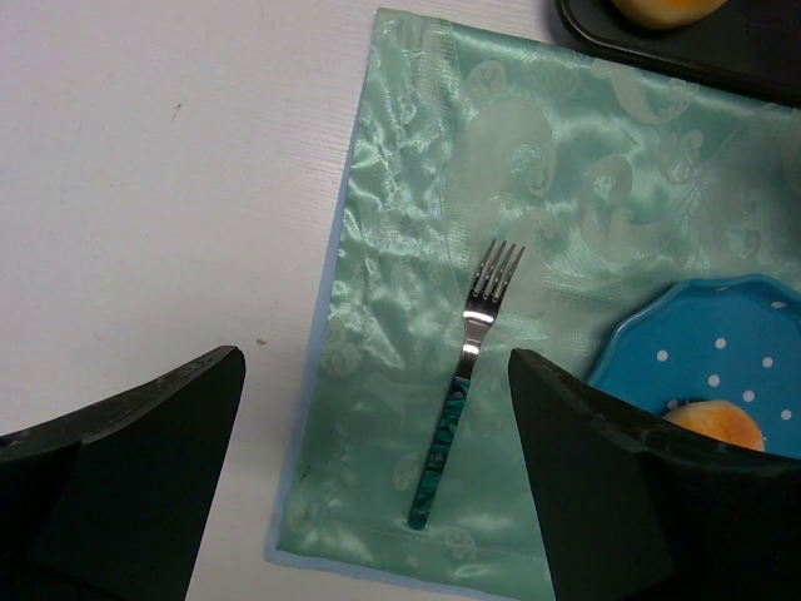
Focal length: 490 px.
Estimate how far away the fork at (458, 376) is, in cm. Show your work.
True span: about 20.8 cm
Opposite edges: (408, 517), (506, 243)
Apparent span = sqrt((506 - 408)^2 + (517 - 243)^2) = 291 px
Distance = focal length * true span / apparent span = 490 * 20.8 / 291 = 35.0 cm
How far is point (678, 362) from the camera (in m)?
0.340
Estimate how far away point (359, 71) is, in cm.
33.0
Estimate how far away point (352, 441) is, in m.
0.349
